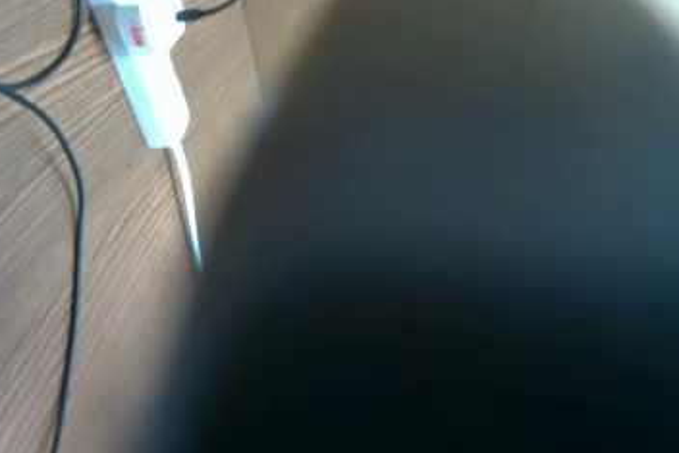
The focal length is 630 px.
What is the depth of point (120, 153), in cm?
55.5
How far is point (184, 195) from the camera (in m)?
0.672
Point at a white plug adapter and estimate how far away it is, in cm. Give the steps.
Pixel: (137, 10)
Edges: (106, 47), (175, 18)
Apparent size = √((175 − 106)² + (47 − 18)²) = 75 px
Real size ≈ 6.5 cm
Depth = focal length × real size ÷ apparent size = 630 × 6.5 ÷ 75 = 54.6 cm
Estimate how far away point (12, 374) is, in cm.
41.1
